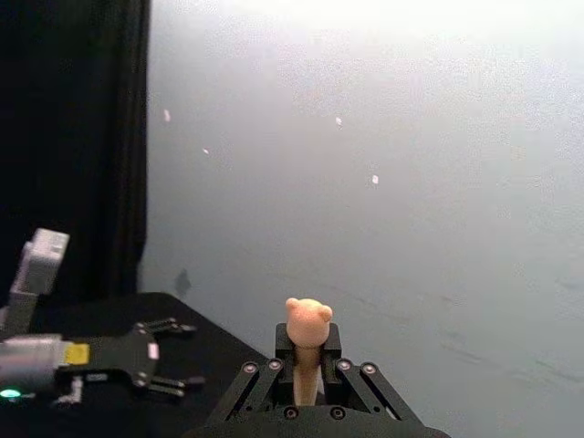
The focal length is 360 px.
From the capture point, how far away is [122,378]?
383mm

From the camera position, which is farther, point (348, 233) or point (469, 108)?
point (348, 233)

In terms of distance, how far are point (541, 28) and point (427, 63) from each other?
0.404ft

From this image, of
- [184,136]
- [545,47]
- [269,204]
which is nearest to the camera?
[545,47]

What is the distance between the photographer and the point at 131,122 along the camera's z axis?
942 mm

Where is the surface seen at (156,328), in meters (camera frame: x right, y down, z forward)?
(-0.165, 0.136, 0.443)

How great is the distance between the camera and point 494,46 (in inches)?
16.23

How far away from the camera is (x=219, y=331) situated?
0.755 meters

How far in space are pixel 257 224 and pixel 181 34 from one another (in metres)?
0.519

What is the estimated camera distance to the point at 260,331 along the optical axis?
2.306 ft

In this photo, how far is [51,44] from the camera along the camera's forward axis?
0.823 metres

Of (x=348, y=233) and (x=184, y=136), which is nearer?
(x=348, y=233)

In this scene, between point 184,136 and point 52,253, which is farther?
point 184,136

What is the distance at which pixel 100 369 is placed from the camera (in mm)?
372

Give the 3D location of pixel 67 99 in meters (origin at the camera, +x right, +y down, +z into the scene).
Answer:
(-0.539, -0.290, 0.860)

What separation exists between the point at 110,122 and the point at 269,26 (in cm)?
52.3

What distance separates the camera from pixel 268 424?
3.68 inches

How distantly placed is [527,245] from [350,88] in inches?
12.73

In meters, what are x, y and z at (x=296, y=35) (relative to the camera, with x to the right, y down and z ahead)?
(0.010, -0.317, 0.615)

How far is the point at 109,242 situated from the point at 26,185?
229 millimetres

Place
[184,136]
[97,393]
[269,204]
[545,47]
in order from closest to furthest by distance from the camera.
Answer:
[545,47], [97,393], [269,204], [184,136]

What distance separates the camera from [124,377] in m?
0.382

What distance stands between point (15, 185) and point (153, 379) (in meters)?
0.696
